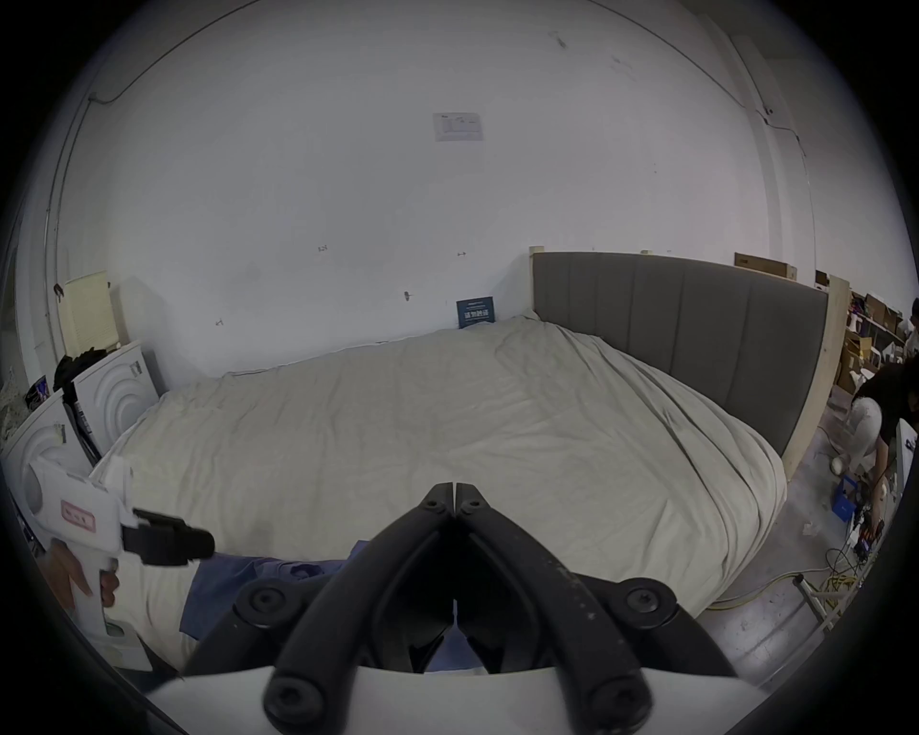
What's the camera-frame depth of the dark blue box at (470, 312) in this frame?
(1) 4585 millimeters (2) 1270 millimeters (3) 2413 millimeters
(2) 1270 millimeters
